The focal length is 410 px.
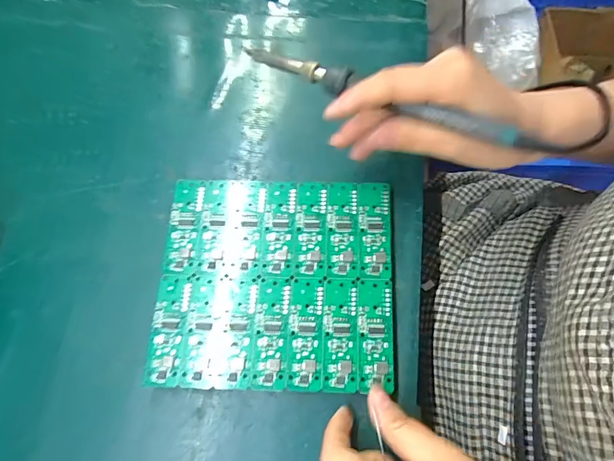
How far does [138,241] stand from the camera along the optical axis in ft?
0.977

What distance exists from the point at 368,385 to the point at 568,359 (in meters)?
0.108

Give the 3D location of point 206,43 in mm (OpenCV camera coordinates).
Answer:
(-84, -157, 355)

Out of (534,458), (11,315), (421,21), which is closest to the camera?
(534,458)

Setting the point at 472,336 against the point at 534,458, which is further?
the point at 472,336

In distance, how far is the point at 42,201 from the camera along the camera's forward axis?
0.311m

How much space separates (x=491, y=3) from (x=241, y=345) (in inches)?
34.19

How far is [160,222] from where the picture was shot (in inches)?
11.95

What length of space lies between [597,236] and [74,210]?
33.1cm

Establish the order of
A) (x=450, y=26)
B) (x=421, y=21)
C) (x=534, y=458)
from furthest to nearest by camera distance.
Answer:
(x=450, y=26) → (x=421, y=21) → (x=534, y=458)

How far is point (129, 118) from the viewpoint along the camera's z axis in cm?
33.0

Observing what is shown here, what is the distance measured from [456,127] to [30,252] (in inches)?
11.59

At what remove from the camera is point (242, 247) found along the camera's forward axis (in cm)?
28.2

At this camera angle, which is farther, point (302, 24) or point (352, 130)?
point (302, 24)

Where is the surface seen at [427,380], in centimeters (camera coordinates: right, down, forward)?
(9.4, 11.6, 31.5)

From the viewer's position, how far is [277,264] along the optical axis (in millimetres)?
276

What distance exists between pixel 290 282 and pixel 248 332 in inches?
1.59

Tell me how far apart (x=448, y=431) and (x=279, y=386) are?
0.446 ft

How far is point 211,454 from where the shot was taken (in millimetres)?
252

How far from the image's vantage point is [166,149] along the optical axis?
1.058ft

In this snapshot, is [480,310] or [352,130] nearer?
[352,130]

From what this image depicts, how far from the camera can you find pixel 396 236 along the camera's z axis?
28.5cm

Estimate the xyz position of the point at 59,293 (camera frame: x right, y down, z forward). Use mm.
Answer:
(-165, 43, 288)
